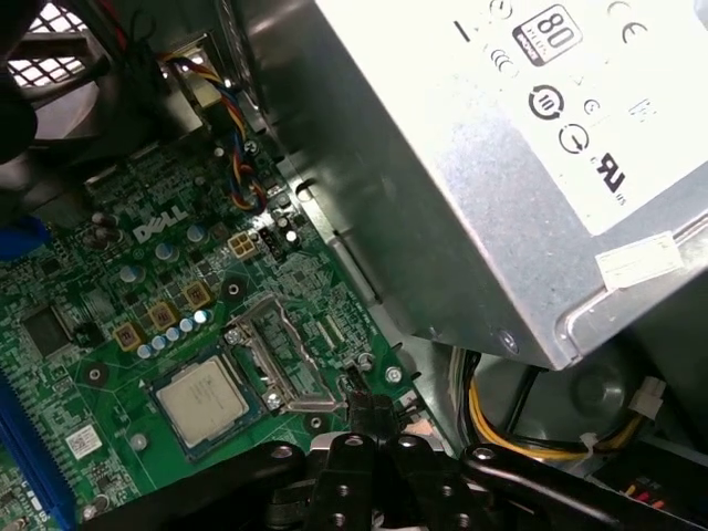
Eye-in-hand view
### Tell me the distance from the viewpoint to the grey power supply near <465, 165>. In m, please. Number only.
0.077

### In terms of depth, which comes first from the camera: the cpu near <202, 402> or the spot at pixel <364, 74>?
spot at pixel <364, 74>

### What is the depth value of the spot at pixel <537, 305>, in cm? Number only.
7.6

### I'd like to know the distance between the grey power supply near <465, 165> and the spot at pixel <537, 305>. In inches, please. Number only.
1.1

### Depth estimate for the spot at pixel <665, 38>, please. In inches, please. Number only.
3.2

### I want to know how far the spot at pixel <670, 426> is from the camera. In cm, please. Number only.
22.4

